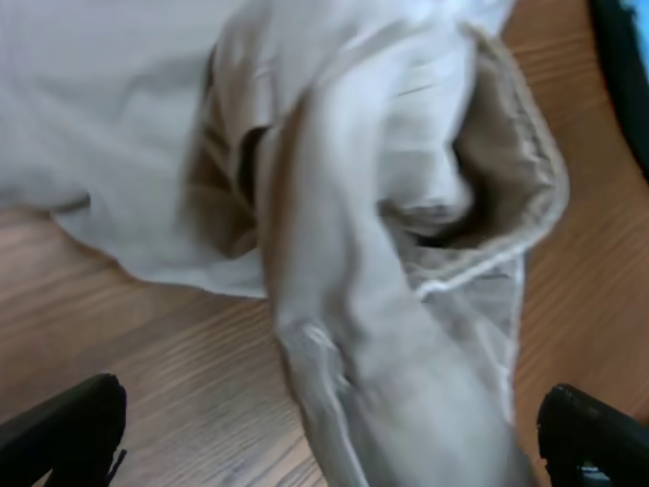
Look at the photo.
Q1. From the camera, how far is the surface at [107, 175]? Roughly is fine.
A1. It's about 18 centimeters away.

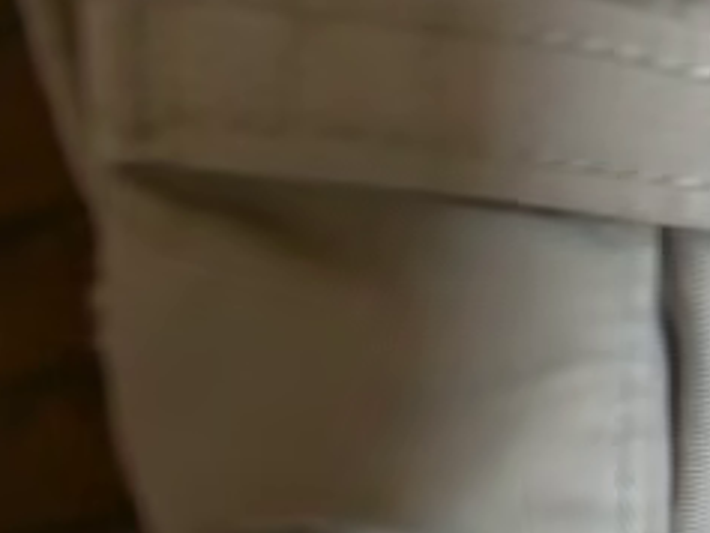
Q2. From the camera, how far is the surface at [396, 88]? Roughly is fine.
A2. It's about 8 centimeters away.

